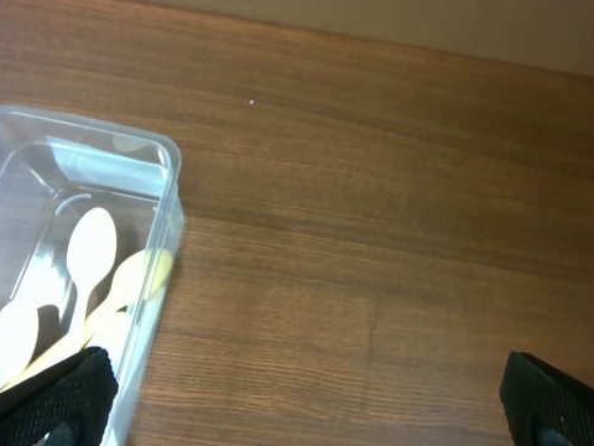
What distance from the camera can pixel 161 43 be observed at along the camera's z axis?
1.370 ft

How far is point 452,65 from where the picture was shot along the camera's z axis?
1.484 ft

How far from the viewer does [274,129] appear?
1.304 ft

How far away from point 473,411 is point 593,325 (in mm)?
149

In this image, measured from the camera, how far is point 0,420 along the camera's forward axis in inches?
2.48

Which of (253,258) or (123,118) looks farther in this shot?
(123,118)

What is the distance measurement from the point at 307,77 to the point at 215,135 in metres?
0.12

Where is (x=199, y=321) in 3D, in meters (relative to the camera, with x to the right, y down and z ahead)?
(-0.079, 0.080, 0.328)

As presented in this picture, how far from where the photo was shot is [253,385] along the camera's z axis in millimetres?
315

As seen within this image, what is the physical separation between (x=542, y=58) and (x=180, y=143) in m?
0.42

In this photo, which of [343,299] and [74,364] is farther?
[343,299]

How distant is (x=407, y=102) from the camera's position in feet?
1.40

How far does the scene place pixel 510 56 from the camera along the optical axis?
0.46 m

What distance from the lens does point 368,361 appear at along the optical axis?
1.085 ft

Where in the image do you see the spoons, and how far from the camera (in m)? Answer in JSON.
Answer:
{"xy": [92, 249], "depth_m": 0.317}

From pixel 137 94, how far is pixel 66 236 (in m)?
0.15

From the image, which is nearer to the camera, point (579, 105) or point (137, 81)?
point (137, 81)

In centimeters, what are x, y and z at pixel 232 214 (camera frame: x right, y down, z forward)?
(-5.8, -0.7, 36.2)
